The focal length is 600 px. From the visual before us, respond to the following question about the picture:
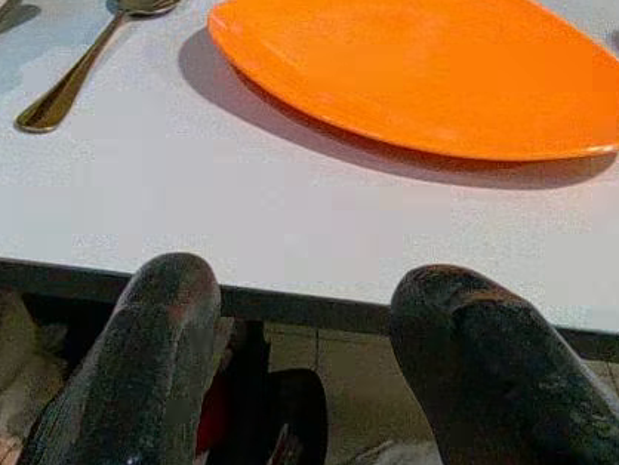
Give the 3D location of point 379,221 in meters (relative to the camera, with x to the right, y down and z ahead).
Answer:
(0.027, -0.004, 0.239)

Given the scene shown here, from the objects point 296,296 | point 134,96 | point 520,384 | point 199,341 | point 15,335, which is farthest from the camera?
point 15,335

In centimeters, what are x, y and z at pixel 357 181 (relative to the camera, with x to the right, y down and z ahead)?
(2.0, -2.1, 25.7)

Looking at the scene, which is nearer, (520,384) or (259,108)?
(520,384)

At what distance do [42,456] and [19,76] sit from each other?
275 mm

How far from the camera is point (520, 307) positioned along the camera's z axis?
0.078 metres

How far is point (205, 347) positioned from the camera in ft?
0.300

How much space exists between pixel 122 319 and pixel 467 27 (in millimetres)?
360

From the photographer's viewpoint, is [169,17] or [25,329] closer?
[169,17]

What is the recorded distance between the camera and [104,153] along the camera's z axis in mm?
249

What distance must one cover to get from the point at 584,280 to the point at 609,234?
0.035 m

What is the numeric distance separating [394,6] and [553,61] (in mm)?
104

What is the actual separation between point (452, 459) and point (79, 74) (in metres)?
0.272

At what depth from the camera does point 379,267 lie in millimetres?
219

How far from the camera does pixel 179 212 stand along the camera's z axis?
0.227 meters

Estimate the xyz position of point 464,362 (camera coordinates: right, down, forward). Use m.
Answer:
(0.019, 0.016, 0.075)

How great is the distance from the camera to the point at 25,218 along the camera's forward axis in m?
0.213

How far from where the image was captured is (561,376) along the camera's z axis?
0.217 ft

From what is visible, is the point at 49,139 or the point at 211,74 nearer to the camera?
the point at 49,139

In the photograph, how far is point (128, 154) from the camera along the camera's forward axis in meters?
0.250

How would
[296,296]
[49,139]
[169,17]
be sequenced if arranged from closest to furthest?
[296,296] < [49,139] < [169,17]

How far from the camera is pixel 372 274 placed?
0.216 meters
